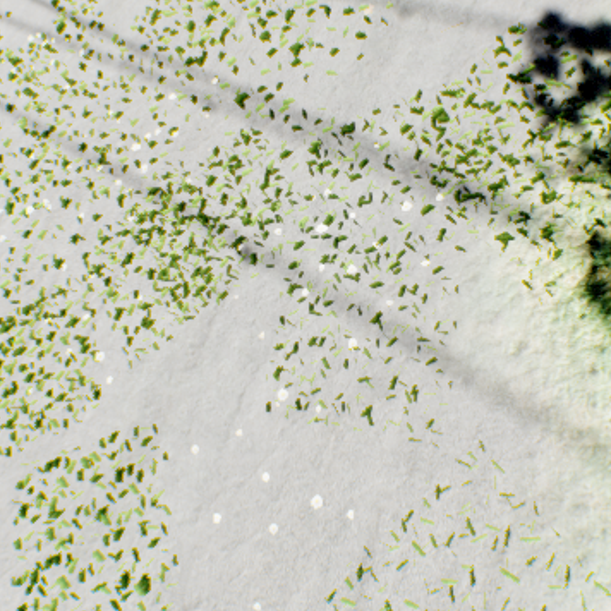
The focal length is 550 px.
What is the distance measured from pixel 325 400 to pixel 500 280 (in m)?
1.55

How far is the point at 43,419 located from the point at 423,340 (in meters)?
3.60

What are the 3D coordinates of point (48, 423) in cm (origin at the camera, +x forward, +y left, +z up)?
(525, 229, -102)

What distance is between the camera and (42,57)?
7085mm

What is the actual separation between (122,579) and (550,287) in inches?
149

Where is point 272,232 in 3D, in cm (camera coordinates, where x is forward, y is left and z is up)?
(479, 28, 66)

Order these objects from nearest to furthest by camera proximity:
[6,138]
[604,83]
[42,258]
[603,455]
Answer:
1. [603,455]
2. [604,83]
3. [42,258]
4. [6,138]

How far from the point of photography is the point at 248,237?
4883 millimetres

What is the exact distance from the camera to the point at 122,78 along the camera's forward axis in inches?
245

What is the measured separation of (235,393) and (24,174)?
13.4 feet

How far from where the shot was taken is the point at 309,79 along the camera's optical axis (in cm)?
505

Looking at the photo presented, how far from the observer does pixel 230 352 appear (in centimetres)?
466

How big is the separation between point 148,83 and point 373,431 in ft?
15.0

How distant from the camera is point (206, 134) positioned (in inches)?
214

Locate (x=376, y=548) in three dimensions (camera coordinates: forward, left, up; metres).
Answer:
(3.80, -0.48, -1.55)

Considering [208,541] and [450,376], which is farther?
[208,541]

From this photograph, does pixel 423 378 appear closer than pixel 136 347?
Yes

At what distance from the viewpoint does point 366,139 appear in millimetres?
4605

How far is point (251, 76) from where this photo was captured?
17.7 ft

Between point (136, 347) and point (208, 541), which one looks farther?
point (136, 347)

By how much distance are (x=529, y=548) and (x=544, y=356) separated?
1.14 meters

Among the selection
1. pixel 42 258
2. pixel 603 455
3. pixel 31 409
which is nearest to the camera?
pixel 603 455

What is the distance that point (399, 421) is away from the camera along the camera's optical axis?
12.9 feet
